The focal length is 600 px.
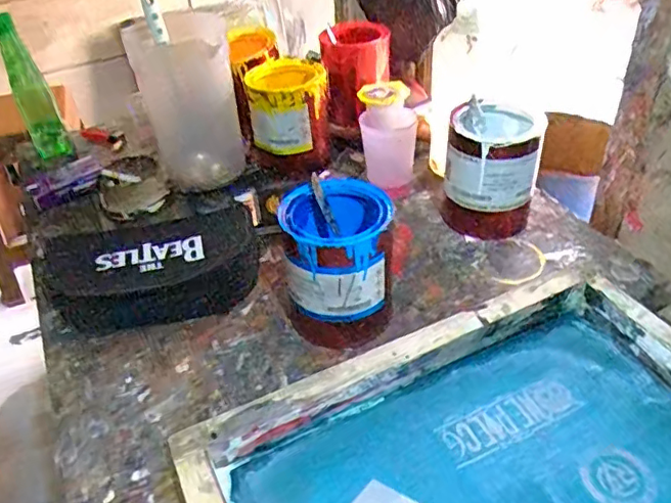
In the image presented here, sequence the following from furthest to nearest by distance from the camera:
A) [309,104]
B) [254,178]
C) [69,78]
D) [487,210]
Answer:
[69,78], [254,178], [309,104], [487,210]

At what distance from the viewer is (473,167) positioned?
0.68 m

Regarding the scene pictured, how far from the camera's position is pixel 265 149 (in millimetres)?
878

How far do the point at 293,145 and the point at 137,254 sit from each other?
0.28 meters

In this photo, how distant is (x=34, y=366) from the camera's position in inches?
61.91

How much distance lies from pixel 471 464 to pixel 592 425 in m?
0.12

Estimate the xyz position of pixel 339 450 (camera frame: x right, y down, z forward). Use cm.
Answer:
(0.3, 17.4, 51.9)

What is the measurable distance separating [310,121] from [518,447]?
499 mm

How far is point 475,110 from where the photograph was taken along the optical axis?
0.73 m

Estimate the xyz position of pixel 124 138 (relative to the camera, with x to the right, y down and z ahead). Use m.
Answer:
(-0.363, -0.194, 1.023)

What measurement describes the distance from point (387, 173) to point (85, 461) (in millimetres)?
513

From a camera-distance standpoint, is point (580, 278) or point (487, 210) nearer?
point (580, 278)

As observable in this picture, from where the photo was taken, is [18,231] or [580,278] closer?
[580,278]

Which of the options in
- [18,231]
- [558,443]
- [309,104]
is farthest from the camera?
[18,231]

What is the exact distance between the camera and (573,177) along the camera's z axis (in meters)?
1.18

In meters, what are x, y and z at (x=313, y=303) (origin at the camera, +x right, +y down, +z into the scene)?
(-0.022, 0.051, 0.585)

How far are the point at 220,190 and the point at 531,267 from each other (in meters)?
0.43

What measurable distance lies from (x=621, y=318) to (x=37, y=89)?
1009 millimetres

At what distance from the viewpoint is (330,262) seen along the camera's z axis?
1.824ft

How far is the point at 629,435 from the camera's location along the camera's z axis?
51.1 centimetres

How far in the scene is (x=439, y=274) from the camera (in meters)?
0.71

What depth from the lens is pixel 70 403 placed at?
574mm
